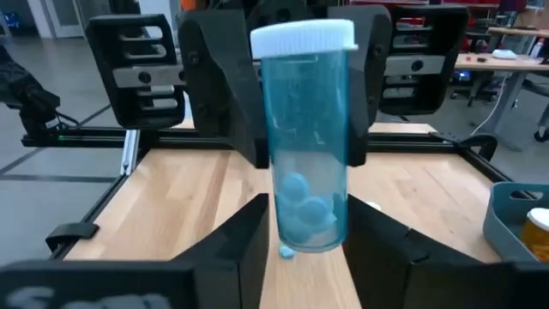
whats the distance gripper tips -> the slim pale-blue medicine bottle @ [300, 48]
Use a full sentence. The Euclidean distance from the gripper fingertips to the slim pale-blue medicine bottle @ [300, 48] is 61 mm.
